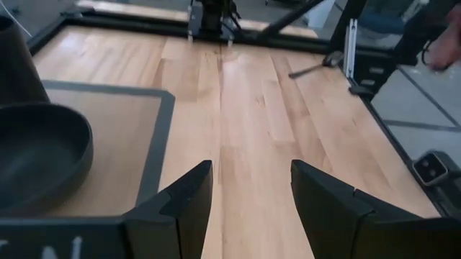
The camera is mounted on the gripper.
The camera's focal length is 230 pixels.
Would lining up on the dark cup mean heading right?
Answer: no
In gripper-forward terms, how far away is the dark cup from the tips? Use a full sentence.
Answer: The forward offset of the dark cup from the gripper's fingertips along the tool axis is 24.2 centimeters.
